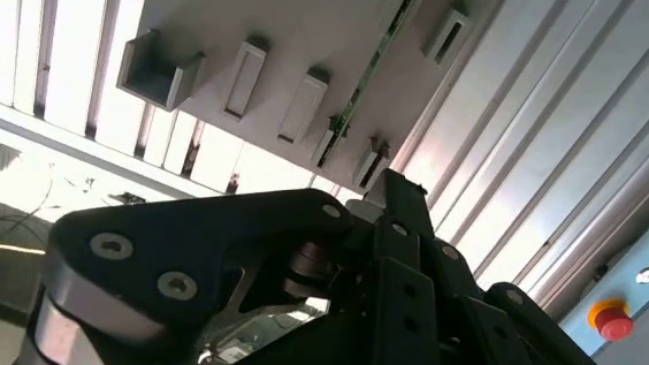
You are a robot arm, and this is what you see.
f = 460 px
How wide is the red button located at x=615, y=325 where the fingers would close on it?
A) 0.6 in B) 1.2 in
B
